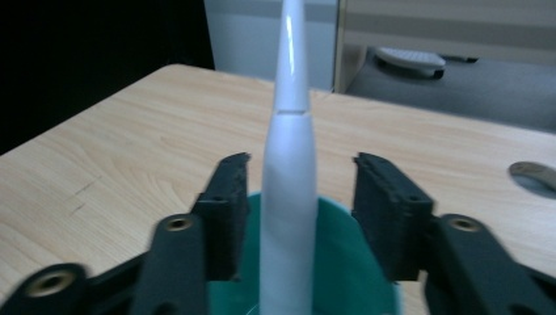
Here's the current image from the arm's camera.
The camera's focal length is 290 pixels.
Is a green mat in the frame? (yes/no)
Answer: no
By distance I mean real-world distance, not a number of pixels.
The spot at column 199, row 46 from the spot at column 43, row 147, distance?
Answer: ~114.1 centimetres
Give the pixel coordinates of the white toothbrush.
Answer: column 289, row 190
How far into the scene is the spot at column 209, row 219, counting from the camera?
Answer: ~7.2 centimetres
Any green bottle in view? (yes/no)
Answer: no
